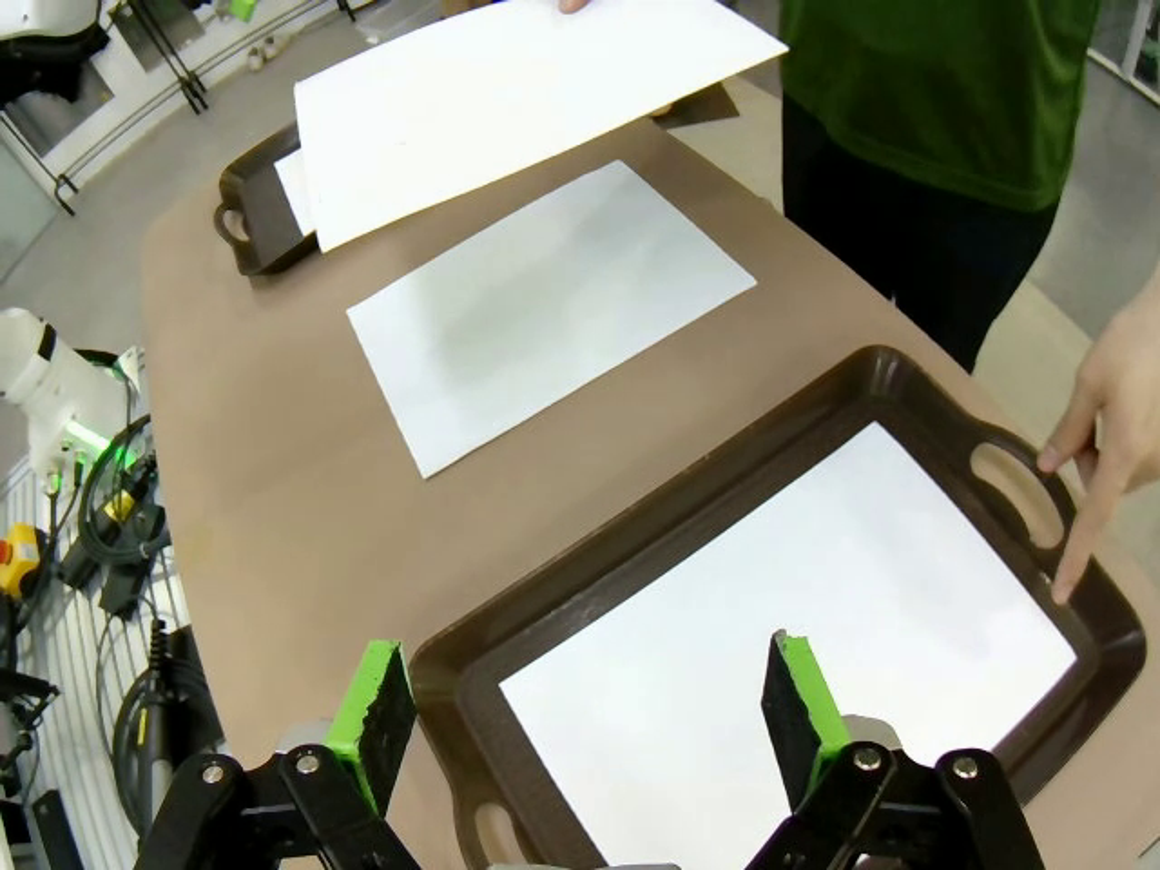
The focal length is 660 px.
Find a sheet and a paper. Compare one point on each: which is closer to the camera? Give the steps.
Sheet: at (599, 270), depth ~ 52.5 cm
Paper: at (860, 560), depth ~ 36.6 cm
Comparison: 36.6 < 52.5
Closer: paper
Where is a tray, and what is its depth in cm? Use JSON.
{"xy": [490, 760], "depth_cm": 35.7}
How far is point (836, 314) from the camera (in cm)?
45.7
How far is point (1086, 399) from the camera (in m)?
0.269
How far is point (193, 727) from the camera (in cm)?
56.2
